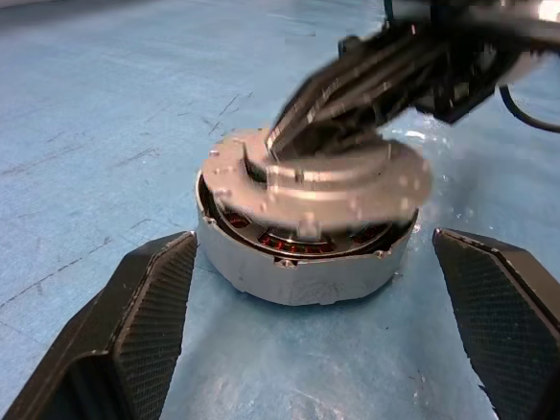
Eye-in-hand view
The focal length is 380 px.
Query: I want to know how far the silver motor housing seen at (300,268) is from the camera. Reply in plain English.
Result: Maybe 4.9 in.
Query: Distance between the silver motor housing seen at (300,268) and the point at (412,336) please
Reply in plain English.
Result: approx 2.1 in
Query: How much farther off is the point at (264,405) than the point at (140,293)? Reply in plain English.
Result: Around 1.9 in deeper.
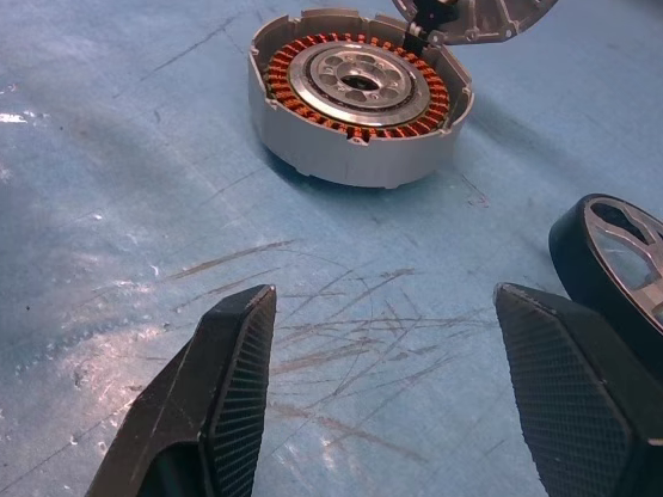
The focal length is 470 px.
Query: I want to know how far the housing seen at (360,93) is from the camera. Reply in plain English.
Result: Maybe 7.9 in.
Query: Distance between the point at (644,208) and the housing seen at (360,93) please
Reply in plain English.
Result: approx 6.1 in
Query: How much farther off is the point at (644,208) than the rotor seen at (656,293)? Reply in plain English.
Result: Around 3.2 in deeper.
